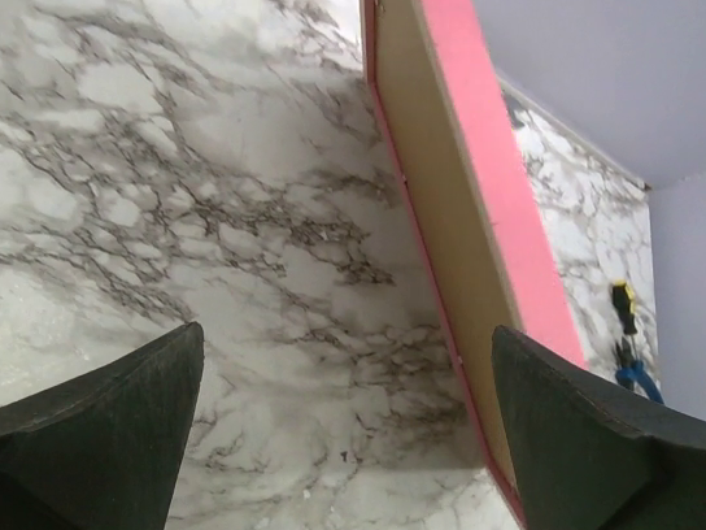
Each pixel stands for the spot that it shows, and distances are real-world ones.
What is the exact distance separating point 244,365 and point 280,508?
116mm

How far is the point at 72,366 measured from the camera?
13.26 inches

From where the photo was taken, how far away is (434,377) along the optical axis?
1.694 ft

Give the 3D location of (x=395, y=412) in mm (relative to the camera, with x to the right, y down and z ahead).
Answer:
(40, 140, 479)

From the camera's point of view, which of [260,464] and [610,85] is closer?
[260,464]

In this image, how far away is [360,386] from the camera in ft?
1.52

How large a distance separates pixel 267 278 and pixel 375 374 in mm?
137

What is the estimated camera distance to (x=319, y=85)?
507 millimetres

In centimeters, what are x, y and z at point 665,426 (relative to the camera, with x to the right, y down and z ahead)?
(4.7, 2.4, 7.4)

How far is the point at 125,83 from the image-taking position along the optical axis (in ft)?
1.30

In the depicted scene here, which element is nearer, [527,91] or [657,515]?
[657,515]

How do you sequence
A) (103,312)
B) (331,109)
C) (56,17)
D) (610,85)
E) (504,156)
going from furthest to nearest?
(610,85) > (331,109) > (56,17) > (103,312) > (504,156)

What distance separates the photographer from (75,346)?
34.0 cm

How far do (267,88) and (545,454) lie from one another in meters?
0.44

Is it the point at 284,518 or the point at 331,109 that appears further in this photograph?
the point at 331,109

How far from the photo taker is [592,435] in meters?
0.08

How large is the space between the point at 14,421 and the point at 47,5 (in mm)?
400

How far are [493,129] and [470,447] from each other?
15.92 inches

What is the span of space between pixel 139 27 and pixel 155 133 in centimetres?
8.9

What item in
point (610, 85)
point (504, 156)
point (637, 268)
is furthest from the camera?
point (637, 268)

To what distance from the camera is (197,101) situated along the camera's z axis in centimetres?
42.8

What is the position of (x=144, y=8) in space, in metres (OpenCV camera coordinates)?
(-0.169, -0.208, 0.418)

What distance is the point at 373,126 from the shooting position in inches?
21.16
